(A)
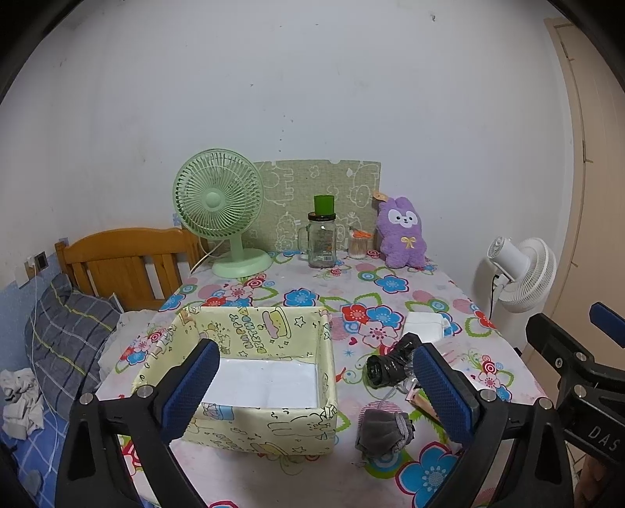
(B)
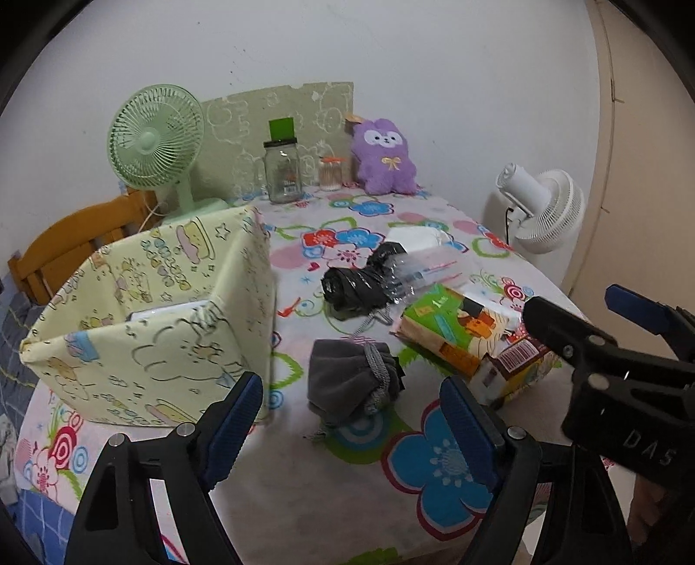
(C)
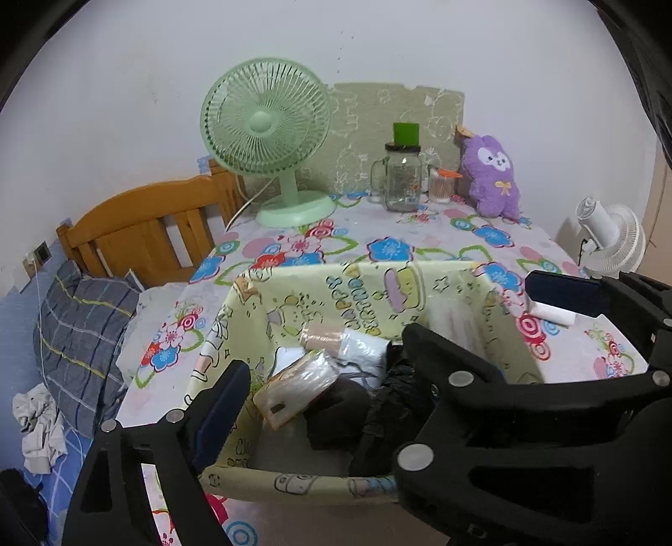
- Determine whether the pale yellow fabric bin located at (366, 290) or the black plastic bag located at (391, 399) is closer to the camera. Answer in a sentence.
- Looking at the pale yellow fabric bin located at (366, 290) and the black plastic bag located at (391, 399), what sits nearer the lens is the black plastic bag.
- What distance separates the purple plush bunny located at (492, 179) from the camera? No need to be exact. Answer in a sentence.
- The picture puts the purple plush bunny located at (492, 179) at a depth of 455 millimeters.
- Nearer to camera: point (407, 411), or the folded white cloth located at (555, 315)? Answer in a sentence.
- Weighing point (407, 411) against the folded white cloth located at (555, 315) for camera distance, the nearer is point (407, 411).
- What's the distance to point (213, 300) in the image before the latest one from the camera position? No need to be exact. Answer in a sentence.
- The picture puts point (213, 300) in the image before the latest one at a depth of 105 millimeters.
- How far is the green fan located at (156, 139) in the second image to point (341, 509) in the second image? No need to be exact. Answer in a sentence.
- The estimated distance from point (341, 509) in the second image to the green fan located at (156, 139) in the second image is 558 millimeters.
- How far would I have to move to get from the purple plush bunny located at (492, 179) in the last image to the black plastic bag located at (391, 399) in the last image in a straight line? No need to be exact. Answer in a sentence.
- A straight line from the purple plush bunny located at (492, 179) in the last image to the black plastic bag located at (391, 399) in the last image would be 542 millimeters long.
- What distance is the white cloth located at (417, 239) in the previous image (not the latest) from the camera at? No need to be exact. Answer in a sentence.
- The range from the camera to the white cloth located at (417, 239) in the previous image (not the latest) is 307 millimeters.
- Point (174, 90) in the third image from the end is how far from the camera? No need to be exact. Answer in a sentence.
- The depth at point (174, 90) in the third image from the end is 512 millimeters.
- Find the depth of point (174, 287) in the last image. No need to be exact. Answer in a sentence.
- Looking through the camera, point (174, 287) in the last image is about 501 millimeters away.
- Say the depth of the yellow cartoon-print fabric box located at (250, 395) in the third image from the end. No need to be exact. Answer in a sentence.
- The distance from the camera to the yellow cartoon-print fabric box located at (250, 395) in the third image from the end is 272 millimeters.
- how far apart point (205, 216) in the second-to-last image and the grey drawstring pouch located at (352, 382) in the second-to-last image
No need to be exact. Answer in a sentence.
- The distance separating point (205, 216) in the second-to-last image and the grey drawstring pouch located at (352, 382) in the second-to-last image is roughly 191 millimeters.
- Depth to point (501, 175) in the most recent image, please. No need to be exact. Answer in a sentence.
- The camera sees point (501, 175) in the most recent image at a depth of 448 millimeters.
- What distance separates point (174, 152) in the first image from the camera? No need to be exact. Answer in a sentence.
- The depth of point (174, 152) in the first image is 610 millimeters.
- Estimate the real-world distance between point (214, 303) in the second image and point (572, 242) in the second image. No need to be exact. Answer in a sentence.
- distance from point (214, 303) in the second image to point (572, 242) in the second image is roughly 1390 millimeters
